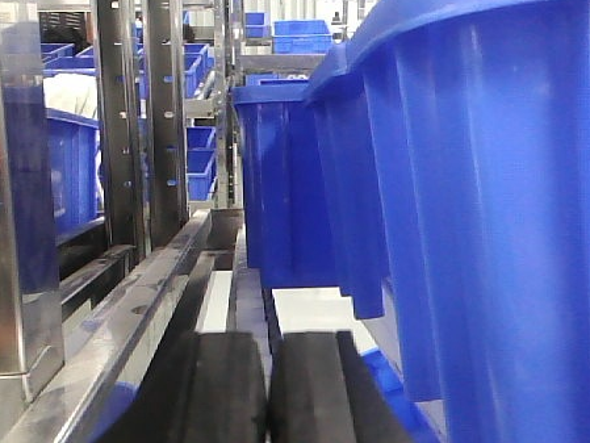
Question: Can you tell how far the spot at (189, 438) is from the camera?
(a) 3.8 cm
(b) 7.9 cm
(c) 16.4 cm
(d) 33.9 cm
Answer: b

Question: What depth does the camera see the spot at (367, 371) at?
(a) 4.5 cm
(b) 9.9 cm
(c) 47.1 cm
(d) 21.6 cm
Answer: b

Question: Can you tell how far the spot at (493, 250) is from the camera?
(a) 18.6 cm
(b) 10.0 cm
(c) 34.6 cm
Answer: a

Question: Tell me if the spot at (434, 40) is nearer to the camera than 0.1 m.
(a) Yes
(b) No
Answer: b

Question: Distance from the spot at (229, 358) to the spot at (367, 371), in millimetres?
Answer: 21 mm

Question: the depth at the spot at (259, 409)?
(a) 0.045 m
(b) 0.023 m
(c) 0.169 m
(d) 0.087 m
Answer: d

